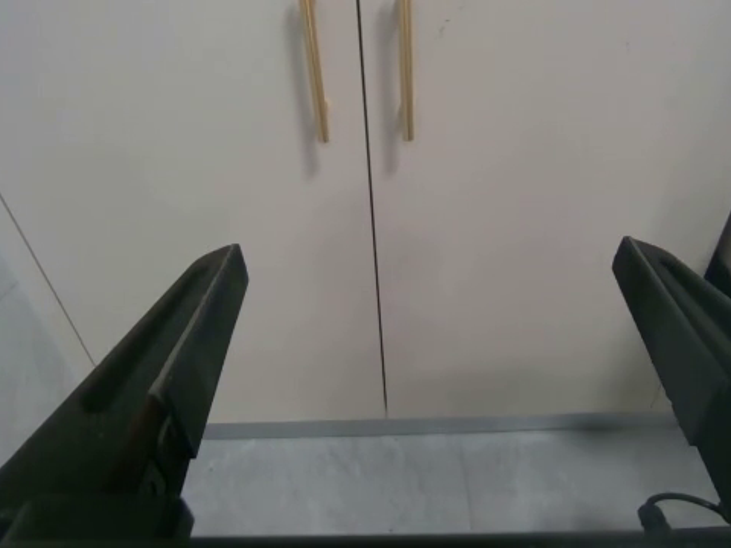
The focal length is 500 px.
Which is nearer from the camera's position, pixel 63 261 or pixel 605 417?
pixel 63 261

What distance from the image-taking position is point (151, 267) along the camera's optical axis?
0.594 m

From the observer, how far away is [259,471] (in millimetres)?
805

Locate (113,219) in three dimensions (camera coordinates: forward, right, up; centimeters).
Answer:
(55.7, -27.2, 5.8)

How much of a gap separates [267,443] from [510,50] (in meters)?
0.694

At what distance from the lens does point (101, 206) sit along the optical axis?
547 millimetres

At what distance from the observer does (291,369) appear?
0.695m

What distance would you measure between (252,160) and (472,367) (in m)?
0.400

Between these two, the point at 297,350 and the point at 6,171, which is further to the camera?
the point at 297,350

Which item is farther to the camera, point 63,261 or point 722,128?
point 63,261

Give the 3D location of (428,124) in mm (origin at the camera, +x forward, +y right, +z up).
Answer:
(479, 62, 145)

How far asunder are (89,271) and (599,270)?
0.601 meters

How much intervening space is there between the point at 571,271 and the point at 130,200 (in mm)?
501

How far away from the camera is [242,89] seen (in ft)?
1.529

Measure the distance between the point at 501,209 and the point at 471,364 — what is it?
245 millimetres

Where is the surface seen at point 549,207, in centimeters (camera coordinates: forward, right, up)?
(53.0, 20.0, 7.2)

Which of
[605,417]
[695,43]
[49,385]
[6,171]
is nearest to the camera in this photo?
[695,43]

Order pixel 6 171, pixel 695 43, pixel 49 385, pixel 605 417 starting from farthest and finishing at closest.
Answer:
pixel 605 417 → pixel 49 385 → pixel 6 171 → pixel 695 43

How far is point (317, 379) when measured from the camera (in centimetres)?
70.8

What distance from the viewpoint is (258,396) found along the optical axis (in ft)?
2.396

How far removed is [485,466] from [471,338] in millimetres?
264

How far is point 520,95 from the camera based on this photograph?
459 mm

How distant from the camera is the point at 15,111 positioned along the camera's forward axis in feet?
1.598
